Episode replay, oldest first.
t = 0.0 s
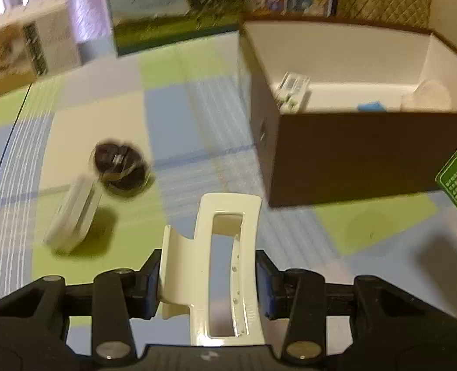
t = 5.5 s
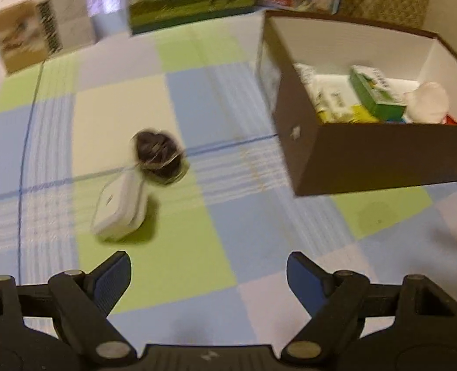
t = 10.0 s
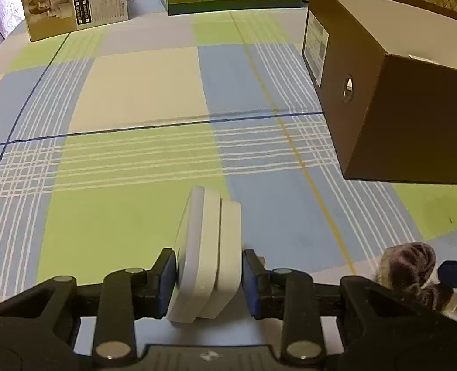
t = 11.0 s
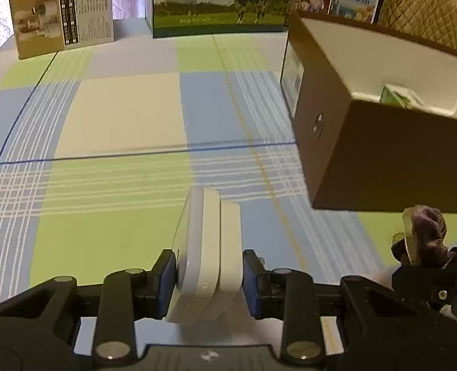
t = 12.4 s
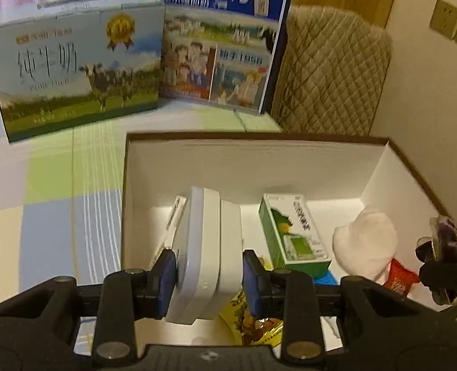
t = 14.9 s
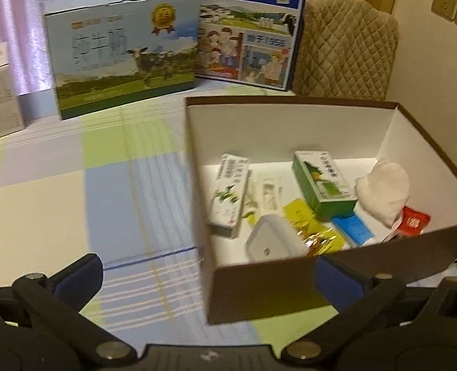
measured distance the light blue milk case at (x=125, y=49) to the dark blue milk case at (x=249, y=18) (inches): 9.7
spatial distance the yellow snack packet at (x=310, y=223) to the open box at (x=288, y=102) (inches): 6.6
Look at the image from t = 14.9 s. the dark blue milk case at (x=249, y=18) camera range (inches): 22.8
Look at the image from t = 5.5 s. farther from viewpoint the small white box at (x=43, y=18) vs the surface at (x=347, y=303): small white box at (x=43, y=18)
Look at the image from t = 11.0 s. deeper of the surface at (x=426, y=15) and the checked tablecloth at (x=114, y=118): surface at (x=426, y=15)
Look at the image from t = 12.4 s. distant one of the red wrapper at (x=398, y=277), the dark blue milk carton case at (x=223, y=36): dark blue milk carton case
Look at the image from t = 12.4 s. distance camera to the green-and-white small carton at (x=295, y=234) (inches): 14.3
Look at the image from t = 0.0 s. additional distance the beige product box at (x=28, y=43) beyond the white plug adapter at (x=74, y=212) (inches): 7.9
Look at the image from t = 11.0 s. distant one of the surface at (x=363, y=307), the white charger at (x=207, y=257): white charger at (x=207, y=257)
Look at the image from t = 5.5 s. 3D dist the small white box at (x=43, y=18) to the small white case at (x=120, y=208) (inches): 15.9
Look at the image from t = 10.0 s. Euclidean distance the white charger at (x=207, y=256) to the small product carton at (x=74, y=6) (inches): 20.2
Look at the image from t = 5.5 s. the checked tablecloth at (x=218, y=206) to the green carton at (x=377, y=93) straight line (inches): 12.0
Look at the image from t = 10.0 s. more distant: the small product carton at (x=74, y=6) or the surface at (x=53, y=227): small product carton at (x=74, y=6)
